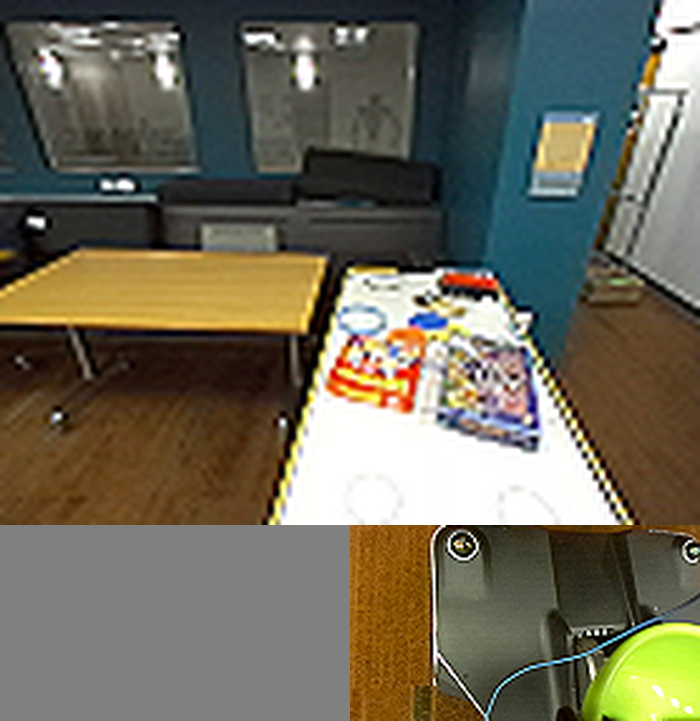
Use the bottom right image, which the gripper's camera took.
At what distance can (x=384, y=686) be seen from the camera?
643mm

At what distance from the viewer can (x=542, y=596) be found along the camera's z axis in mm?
433

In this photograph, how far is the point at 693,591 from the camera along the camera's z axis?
0.531 meters

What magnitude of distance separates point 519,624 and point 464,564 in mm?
149

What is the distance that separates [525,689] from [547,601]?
165 mm

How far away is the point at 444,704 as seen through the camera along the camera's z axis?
671mm

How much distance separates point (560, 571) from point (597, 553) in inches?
4.40

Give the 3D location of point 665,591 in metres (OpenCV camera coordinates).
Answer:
(0.328, -0.073, 0.514)

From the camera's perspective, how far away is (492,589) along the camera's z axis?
0.422m

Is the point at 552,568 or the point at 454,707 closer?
the point at 552,568

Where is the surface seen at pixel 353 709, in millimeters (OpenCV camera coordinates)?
(-449, 229, 629)

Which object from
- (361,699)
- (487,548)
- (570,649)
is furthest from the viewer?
(361,699)

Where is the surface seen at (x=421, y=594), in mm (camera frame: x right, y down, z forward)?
(-297, -84, 672)

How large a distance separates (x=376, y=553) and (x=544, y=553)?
0.502m

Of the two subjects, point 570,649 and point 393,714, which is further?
point 393,714

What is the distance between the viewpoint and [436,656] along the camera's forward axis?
1.270 ft

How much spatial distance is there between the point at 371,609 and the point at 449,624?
1.258 ft

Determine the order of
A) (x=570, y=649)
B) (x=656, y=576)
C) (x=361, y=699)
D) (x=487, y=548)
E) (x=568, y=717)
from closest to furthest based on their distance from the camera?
1. (x=568, y=717)
2. (x=570, y=649)
3. (x=487, y=548)
4. (x=656, y=576)
5. (x=361, y=699)

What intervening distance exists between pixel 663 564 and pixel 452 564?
473 millimetres

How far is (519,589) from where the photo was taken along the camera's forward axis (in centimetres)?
43.0

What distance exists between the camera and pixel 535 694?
15.50 inches

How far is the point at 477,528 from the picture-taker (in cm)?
43.4

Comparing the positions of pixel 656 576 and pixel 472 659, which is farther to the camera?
pixel 656 576
